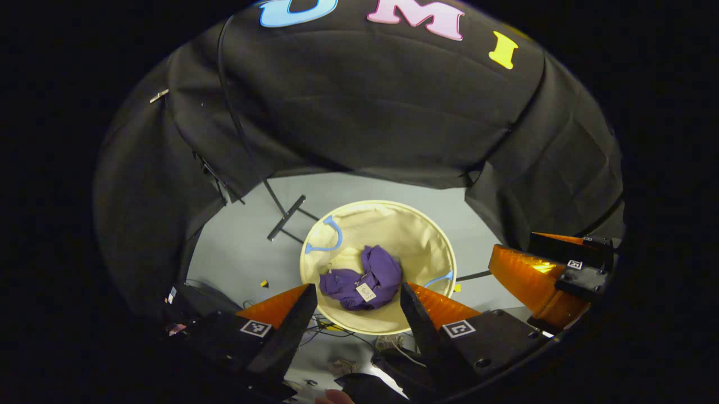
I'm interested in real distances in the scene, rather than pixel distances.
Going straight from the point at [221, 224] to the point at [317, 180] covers 58.5 cm.
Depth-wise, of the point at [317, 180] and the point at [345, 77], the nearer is the point at [345, 77].
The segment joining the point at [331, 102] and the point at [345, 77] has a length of 12.2 cm.
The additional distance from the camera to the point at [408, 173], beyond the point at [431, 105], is 33.0 cm.
